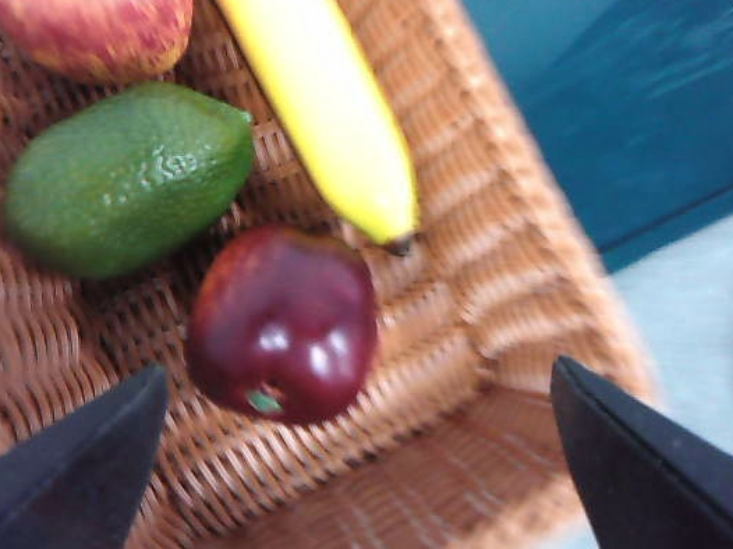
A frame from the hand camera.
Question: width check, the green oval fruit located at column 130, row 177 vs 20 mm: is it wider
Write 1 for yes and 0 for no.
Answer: 1

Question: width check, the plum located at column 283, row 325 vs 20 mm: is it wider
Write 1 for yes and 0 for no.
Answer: 1

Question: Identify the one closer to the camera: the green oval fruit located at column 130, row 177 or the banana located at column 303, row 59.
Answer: The green oval fruit.

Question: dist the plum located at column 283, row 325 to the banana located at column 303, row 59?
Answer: About 98 mm.

